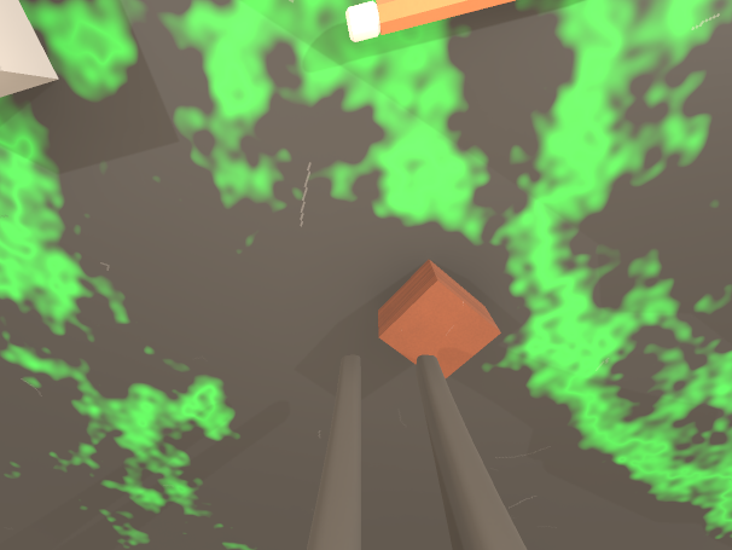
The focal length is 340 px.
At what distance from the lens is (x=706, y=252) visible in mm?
125

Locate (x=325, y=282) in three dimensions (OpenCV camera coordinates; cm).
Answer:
(-1.6, 0.3, 13.3)

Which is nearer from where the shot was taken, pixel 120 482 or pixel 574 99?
pixel 574 99

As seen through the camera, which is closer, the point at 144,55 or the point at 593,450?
the point at 144,55

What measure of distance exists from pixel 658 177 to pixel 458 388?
4.23 inches

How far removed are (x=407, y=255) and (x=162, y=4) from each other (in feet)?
0.353

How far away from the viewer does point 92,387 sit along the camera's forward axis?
0.157m

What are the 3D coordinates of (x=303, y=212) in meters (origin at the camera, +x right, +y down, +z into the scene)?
(-0.023, -0.022, 0.122)

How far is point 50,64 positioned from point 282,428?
0.163m

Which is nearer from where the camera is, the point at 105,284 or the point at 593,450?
the point at 105,284

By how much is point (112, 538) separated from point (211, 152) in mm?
243

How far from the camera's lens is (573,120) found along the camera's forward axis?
0.109 metres

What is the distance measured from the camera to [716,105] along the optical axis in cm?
10.7

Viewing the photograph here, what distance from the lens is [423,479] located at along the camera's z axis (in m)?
0.177

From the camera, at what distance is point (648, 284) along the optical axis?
0.430ft

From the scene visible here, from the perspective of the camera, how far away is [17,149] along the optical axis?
11.5 centimetres

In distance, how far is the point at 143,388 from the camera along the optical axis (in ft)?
0.514

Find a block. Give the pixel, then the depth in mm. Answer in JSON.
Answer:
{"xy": [435, 319], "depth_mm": 117}
